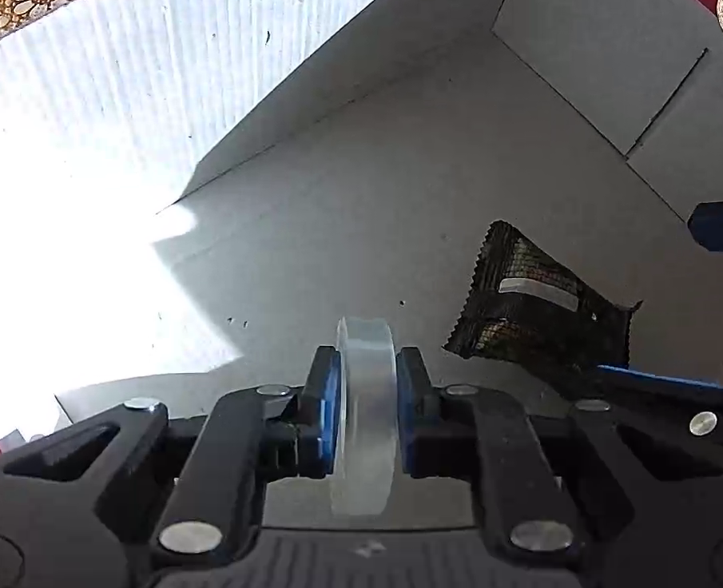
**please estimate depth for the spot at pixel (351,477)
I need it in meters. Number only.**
0.129

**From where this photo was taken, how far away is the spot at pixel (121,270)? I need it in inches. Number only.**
8.5

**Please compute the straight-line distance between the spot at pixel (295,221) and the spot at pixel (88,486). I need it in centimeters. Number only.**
17.6

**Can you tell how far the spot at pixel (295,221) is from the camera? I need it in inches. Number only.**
9.3

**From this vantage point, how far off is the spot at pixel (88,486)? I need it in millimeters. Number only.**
68

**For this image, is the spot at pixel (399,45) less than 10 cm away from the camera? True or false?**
false

